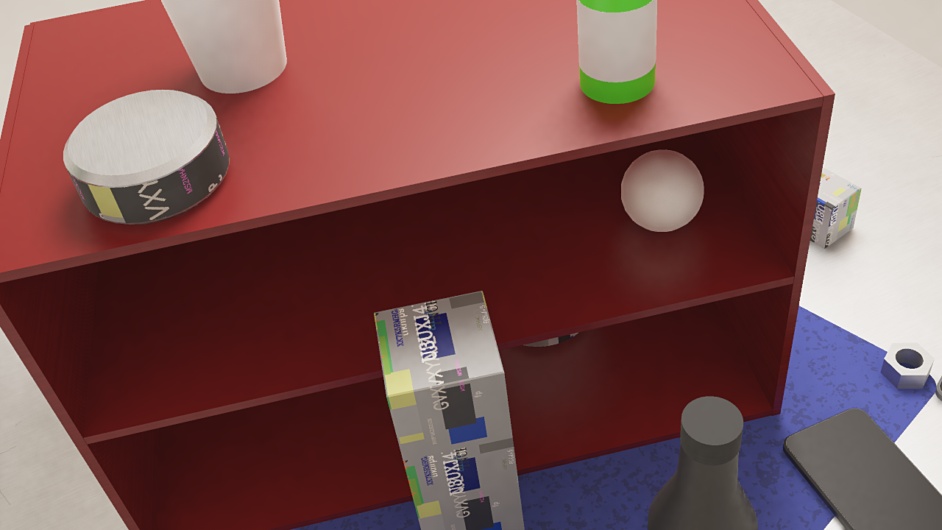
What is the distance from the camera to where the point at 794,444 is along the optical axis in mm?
755

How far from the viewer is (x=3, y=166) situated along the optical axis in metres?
0.614

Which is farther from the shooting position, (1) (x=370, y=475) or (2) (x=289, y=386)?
(1) (x=370, y=475)

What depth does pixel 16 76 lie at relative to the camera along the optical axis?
0.686 m

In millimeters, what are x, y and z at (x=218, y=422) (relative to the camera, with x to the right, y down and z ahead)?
(-203, 127, 829)

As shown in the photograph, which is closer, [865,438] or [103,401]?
[103,401]

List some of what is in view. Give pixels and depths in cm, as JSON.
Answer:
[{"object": "can", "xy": [146, 157], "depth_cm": 54.7}, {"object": "box", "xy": [451, 413], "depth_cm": 59.2}]

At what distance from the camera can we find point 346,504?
761 millimetres

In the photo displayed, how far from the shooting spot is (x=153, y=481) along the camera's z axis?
78.2 cm

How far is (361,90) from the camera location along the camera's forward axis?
0.632m

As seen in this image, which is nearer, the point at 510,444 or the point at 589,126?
the point at 589,126

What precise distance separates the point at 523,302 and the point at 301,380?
0.155 m

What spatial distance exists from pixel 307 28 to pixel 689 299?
31.3 centimetres

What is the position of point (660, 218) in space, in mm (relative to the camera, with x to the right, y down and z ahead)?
(128, -31, 692)

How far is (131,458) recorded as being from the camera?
29.07 inches

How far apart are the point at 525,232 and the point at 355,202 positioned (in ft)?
0.666

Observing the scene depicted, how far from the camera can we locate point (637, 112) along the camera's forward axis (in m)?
0.587

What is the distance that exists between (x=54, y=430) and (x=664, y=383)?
1.645ft
